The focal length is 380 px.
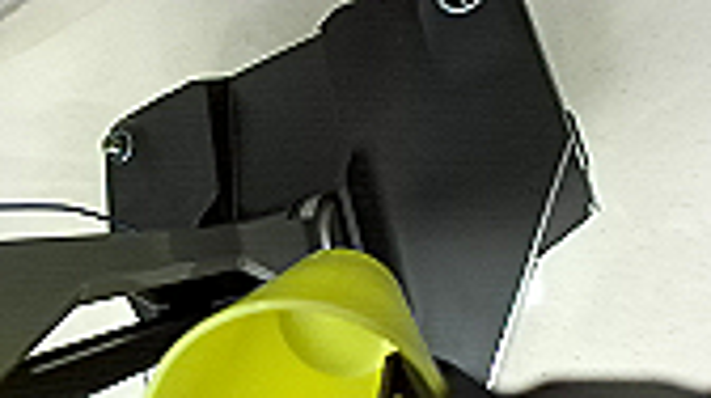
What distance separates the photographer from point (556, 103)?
0.374 meters

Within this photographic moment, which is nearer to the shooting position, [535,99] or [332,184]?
[535,99]

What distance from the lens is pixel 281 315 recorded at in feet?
0.566

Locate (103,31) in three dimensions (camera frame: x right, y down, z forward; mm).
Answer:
(-700, -467, 1064)

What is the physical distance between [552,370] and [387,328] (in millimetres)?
663

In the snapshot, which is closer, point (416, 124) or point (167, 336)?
point (167, 336)

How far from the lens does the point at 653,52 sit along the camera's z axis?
594 mm

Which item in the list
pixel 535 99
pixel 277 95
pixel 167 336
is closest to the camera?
pixel 167 336

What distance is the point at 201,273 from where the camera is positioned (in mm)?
248

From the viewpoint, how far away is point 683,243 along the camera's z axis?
22.73 inches

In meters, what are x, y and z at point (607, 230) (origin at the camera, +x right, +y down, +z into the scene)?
(0.404, 0.051, 0.611)

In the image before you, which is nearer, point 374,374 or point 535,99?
point 374,374

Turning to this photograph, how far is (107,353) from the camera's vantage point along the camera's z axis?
0.614 feet

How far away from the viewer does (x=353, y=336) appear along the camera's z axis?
0.551 feet

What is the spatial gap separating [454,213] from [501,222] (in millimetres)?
45

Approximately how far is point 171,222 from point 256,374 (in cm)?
46.1

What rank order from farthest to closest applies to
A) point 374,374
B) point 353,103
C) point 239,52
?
point 239,52, point 353,103, point 374,374

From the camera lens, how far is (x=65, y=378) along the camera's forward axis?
0.163 meters

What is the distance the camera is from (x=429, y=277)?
1.280ft

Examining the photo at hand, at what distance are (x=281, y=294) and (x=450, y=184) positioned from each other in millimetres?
309

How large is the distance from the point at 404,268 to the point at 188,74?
2.661 feet

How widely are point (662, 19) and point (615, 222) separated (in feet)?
1.060

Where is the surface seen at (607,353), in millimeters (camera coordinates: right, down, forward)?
(402, 247, 607)
